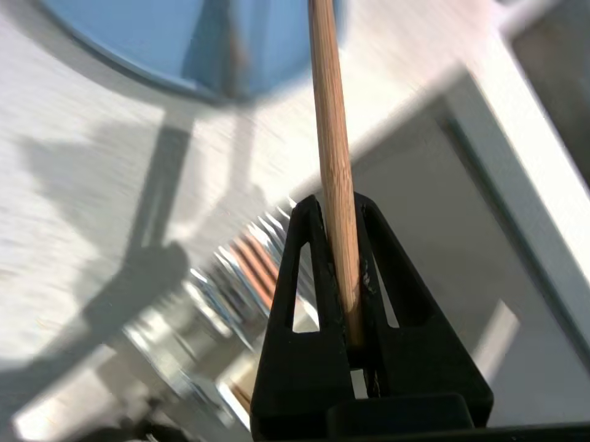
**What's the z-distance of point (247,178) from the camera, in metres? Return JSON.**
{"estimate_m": 0.245}

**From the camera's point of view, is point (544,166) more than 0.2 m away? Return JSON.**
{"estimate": true}

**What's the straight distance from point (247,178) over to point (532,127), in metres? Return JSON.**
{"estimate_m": 0.356}

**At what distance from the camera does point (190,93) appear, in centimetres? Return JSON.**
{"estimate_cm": 24.0}

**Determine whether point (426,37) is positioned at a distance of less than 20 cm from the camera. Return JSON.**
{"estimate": false}

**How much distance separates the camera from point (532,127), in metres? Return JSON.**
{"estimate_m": 0.433}

